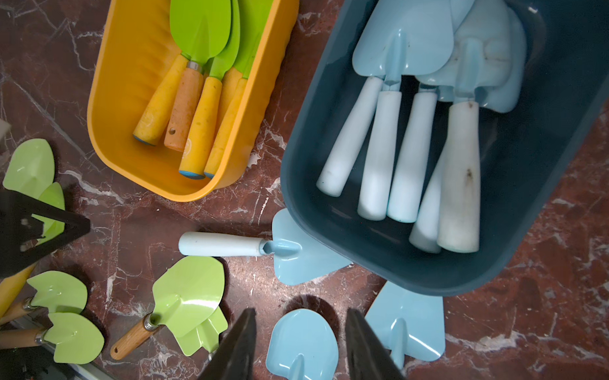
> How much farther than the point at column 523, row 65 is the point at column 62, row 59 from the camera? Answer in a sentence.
The front-to-back separation from the point at column 523, row 65 back to the point at column 62, row 59 is 13.1 cm.
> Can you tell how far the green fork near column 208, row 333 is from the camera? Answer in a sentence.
The green fork near column 208, row 333 appears at a camera distance of 26.6 cm.
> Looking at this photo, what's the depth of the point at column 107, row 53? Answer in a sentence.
The point at column 107, row 53 is at a depth of 22.0 cm.
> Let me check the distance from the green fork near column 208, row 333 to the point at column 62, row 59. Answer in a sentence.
The distance from the green fork near column 208, row 333 to the point at column 62, row 59 is 41.2 cm.
